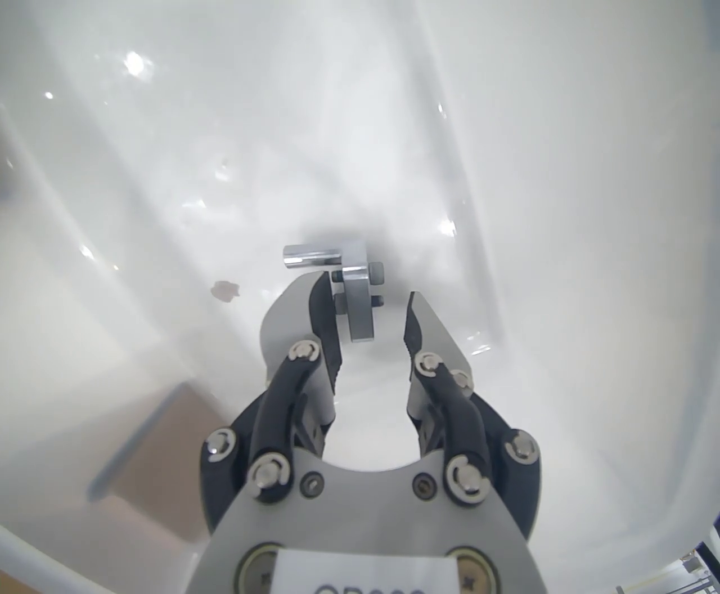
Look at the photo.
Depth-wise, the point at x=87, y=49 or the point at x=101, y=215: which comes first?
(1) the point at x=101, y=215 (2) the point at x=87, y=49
2
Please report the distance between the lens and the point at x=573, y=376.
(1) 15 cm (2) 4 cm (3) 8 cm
1
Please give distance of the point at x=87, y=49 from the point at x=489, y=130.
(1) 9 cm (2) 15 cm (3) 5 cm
2
